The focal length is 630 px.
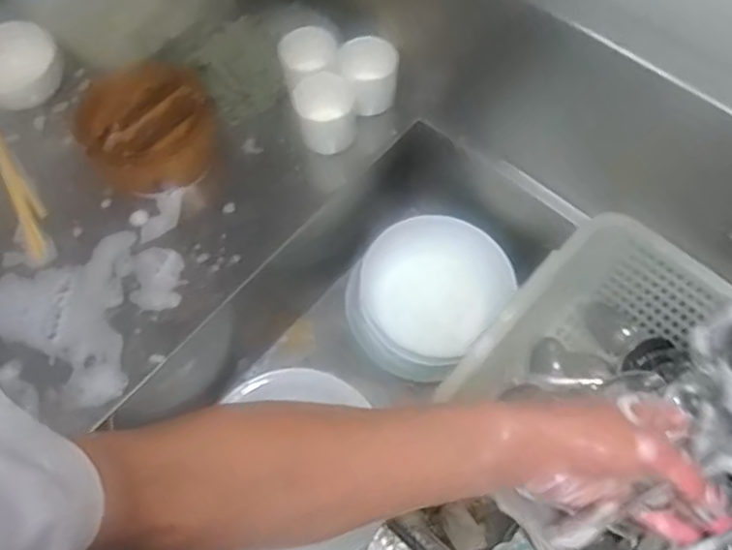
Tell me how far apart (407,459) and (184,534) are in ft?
0.440

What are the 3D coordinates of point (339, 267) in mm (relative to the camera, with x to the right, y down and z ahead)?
(-37, -10, 873)

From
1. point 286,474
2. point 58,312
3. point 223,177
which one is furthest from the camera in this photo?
point 223,177

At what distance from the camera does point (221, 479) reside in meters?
0.348

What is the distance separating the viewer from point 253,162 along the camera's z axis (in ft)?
2.434

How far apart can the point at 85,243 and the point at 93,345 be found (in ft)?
0.409

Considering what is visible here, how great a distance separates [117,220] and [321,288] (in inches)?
11.15

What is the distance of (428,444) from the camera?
38.7 cm

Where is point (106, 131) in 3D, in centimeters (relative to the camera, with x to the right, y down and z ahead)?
(-29.6, -16.4, 72.2)

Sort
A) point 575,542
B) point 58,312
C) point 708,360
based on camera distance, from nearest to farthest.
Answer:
point 575,542 < point 708,360 < point 58,312

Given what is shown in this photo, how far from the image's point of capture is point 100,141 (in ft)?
2.360

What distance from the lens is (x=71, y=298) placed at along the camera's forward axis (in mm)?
669

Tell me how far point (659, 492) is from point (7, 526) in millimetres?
386

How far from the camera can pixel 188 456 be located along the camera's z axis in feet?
1.107

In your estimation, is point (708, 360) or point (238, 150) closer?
point (708, 360)

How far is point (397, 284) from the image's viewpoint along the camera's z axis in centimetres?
82.7

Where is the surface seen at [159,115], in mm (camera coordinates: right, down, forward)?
(-238, -183, 725)

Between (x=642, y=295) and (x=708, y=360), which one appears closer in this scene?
(x=708, y=360)

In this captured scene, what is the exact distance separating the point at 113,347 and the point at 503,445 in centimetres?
42.3

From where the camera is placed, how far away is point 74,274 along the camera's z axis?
26.81 inches

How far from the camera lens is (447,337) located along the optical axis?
0.843m

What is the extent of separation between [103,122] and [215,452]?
1.685ft

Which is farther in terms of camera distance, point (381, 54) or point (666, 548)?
point (381, 54)
